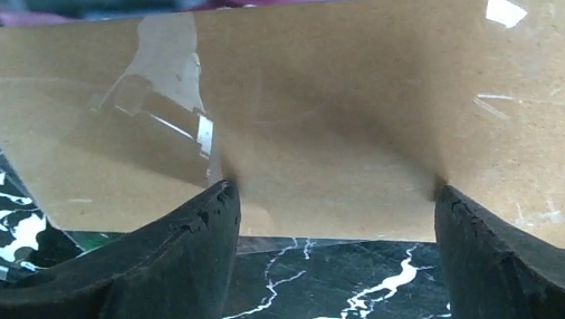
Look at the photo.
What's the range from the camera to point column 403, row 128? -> 12.9 centimetres.
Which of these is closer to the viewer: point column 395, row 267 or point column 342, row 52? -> Point column 342, row 52.
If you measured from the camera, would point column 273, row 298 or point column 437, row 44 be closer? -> Point column 437, row 44.
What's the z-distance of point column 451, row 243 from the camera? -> 12.4 centimetres.
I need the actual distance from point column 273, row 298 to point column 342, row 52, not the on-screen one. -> 12.9 centimetres.
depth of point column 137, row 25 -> 11.6 centimetres.
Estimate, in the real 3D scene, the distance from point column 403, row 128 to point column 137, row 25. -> 7.2 centimetres.
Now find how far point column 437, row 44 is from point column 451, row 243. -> 5.3 centimetres.
